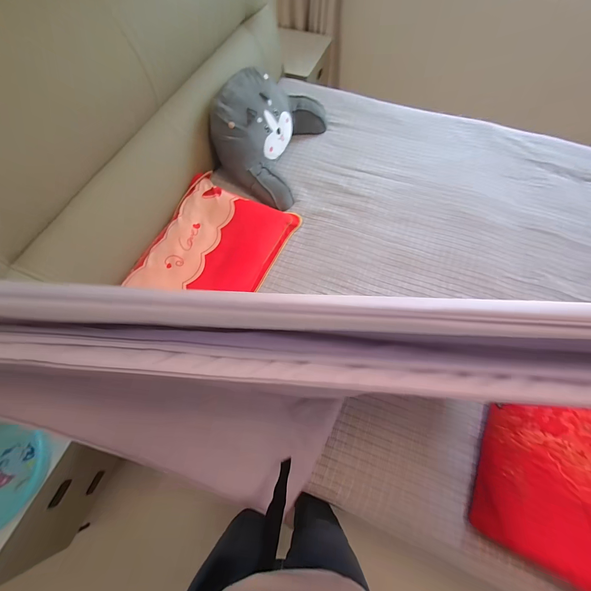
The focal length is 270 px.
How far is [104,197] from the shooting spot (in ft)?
3.079

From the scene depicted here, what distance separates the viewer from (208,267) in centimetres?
96.8

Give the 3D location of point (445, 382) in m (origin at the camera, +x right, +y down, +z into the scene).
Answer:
(0.119, 0.069, 0.216)

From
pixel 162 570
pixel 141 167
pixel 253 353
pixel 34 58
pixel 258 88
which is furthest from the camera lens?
pixel 258 88

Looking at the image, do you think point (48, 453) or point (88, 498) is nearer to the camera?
point (48, 453)

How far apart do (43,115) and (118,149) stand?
205mm

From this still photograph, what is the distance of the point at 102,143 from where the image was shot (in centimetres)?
87.0

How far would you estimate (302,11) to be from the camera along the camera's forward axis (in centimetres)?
182.2

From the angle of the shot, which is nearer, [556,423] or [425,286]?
[556,423]

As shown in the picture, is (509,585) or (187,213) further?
(187,213)

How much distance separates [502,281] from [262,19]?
5.085 ft

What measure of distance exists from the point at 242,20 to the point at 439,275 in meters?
1.324

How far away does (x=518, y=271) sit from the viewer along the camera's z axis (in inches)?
41.82

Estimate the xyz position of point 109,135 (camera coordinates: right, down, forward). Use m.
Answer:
(-0.594, -0.512, 0.875)

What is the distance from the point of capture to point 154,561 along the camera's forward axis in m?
0.766

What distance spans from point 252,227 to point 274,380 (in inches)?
35.52

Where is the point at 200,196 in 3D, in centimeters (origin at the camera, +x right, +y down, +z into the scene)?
(-36.7, -38.1, 105.4)

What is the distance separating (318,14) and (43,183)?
205.2 centimetres

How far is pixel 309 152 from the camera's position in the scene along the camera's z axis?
1.332 metres

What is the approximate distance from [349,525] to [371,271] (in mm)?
841

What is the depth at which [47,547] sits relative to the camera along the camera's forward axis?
91.5 cm

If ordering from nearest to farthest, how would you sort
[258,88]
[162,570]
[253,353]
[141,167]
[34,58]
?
1. [253,353]
2. [34,58]
3. [162,570]
4. [141,167]
5. [258,88]

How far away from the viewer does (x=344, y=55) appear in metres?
2.041
